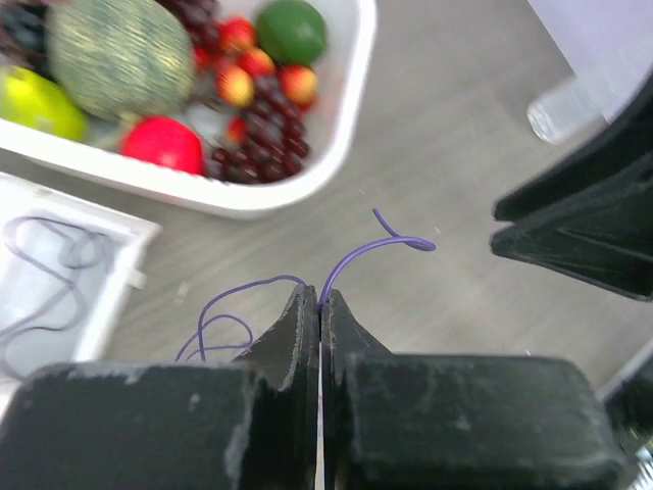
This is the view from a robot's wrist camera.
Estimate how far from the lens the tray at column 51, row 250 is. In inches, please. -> 15.0 inches
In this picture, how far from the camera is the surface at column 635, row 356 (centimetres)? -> 54.1 centimetres
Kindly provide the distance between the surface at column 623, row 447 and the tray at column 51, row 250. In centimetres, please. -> 69.0 centimetres
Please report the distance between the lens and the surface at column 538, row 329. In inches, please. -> 20.1 inches
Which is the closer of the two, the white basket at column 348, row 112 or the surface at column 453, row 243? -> the white basket at column 348, row 112
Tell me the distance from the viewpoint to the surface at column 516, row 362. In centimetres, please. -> 3.5 centimetres
